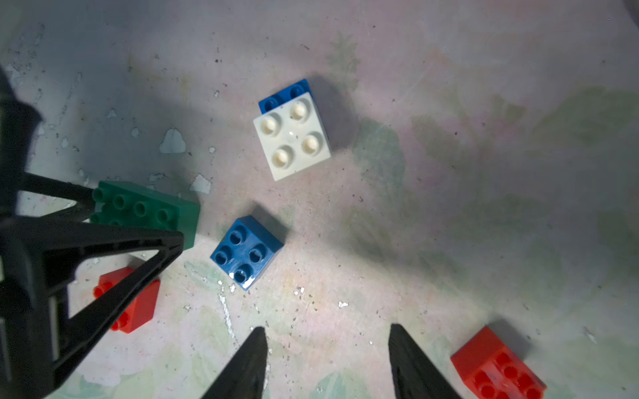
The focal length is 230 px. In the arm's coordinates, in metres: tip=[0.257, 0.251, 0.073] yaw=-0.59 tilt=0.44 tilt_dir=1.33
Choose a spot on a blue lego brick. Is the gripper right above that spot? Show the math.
Blue lego brick: pixel (247, 250)
Spot straight below the gripper: (336, 278)
Gap right in the picture ≈ -0.056 m
Gap up in the picture ≈ 0.020 m
Picture right, in the arm's axes = (cos(yaw), sin(yaw)) = (cos(-0.59), sin(-0.59)) = (0.831, -0.556)
Picture up, in the arm's axes = (-sin(yaw), cos(yaw)) = (0.556, 0.831)
Move = gap right * picture right + gap up * picture up = -0.056 * (0.831, -0.556) + 0.020 * (0.556, 0.831) = (-0.035, 0.048) m
Goal = tip + move = (0.257, 0.251) + (-0.035, 0.048) = (0.222, 0.299) m
Length of the move = sqrt((-0.035)^2 + 0.048^2) = 0.059 m
Lined up (within 0.02 m)? 0.059 >= 0.02, so no
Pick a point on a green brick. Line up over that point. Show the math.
Green brick: pixel (134, 205)
Spot straight below the gripper: (336, 278)
Gap right in the picture ≈ -0.132 m
Gap up in the picture ≈ 0.046 m
Picture right, in the arm's axes = (cos(yaw), sin(yaw)) = (cos(-0.59), sin(-0.59)) = (0.831, -0.556)
Picture up, in the arm's axes = (-sin(yaw), cos(yaw)) = (0.556, 0.831)
Move = gap right * picture right + gap up * picture up = -0.132 * (0.831, -0.556) + 0.046 * (0.556, 0.831) = (-0.084, 0.112) m
Goal = tip + move = (0.257, 0.251) + (-0.084, 0.112) = (0.173, 0.363) m
Length of the move = sqrt((-0.084)^2 + 0.112^2) = 0.140 m
Lined up to begin with (within 0.02 m)? 0.140 >= 0.02, so no
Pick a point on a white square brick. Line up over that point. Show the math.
White square brick: pixel (289, 129)
Spot straight below the gripper: (336, 278)
Gap right in the picture ≈ -0.021 m
Gap up in the picture ≈ 0.085 m
Picture right, in the arm's axes = (cos(yaw), sin(yaw)) = (cos(-0.59), sin(-0.59)) = (0.831, -0.556)
Picture up, in the arm's axes = (-sin(yaw), cos(yaw)) = (0.556, 0.831)
Move = gap right * picture right + gap up * picture up = -0.021 * (0.831, -0.556) + 0.085 * (0.556, 0.831) = (0.030, 0.082) m
Goal = tip + move = (0.257, 0.251) + (0.030, 0.082) = (0.287, 0.333) m
Length of the move = sqrt(0.030^2 + 0.082^2) = 0.087 m
Lined up to begin with (within 0.02 m)? 0.087 >= 0.02, so no
